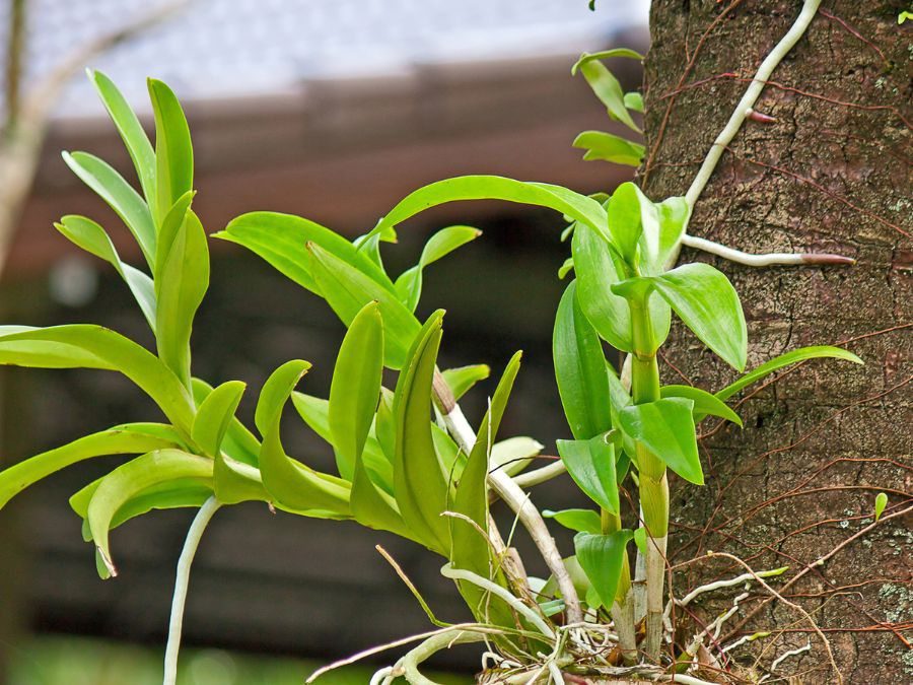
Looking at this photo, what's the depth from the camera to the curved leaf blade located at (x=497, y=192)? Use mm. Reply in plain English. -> I'd say 713 mm.
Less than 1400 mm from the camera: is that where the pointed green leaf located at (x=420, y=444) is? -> Yes.
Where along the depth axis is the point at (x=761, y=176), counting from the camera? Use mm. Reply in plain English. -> The depth is 835 mm.
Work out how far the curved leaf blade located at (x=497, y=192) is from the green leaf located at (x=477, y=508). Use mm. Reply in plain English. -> Approximately 169 mm.
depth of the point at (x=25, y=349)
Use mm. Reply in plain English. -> Its depth is about 812 mm.
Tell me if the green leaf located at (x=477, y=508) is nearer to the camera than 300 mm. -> No.
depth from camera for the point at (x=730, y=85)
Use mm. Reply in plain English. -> 853 mm from the camera.
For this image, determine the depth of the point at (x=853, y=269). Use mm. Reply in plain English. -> About 811 mm.
